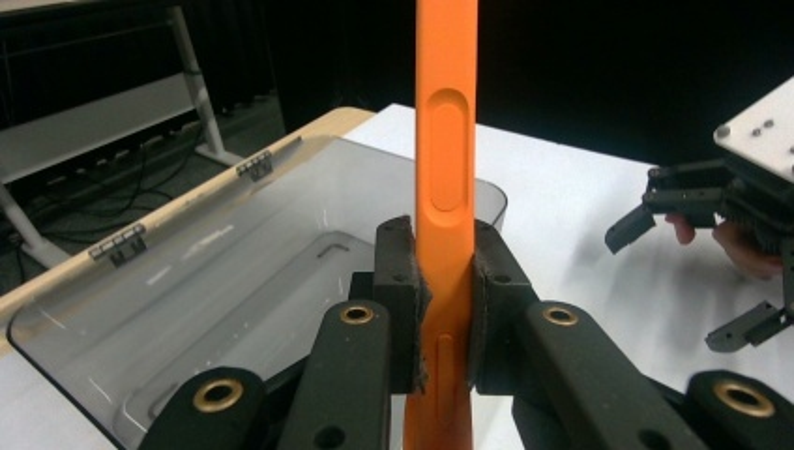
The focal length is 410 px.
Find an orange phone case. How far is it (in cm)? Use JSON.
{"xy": [437, 407], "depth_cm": 8.9}
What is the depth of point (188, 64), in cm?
155.5
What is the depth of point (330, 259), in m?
0.357
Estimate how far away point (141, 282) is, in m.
0.252
